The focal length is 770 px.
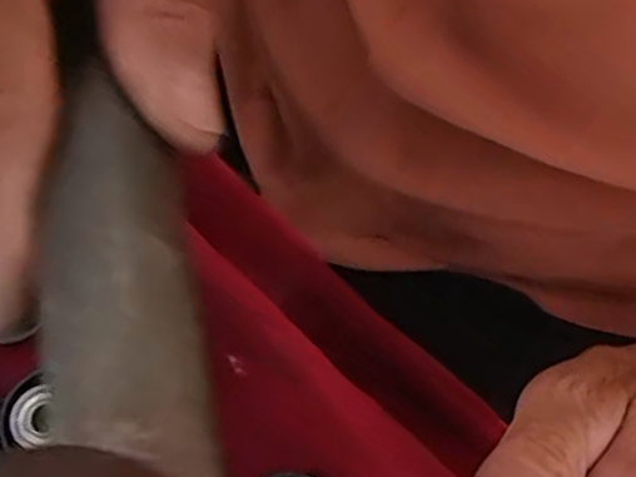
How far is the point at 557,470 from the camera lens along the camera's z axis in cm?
17.2

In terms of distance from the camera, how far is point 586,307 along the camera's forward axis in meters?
0.33

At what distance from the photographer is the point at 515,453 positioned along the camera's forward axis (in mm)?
176

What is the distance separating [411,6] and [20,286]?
0.18m

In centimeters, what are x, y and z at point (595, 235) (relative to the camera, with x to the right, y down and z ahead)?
(11.3, -0.1, 30.2)

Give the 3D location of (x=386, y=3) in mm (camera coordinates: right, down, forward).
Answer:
(27, -85, 292)

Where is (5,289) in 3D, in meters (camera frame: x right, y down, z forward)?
(-0.058, 0.011, 0.156)

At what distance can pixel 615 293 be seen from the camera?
328 millimetres

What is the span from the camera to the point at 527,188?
1.019 feet

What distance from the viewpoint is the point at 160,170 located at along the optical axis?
0.534 feet

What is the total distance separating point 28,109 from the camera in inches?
6.05

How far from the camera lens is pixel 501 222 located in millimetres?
322

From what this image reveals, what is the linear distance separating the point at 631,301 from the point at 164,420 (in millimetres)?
254

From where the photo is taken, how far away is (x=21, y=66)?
153 millimetres

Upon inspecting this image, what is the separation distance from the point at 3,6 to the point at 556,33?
14.9 centimetres

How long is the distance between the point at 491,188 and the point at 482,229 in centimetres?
2.1
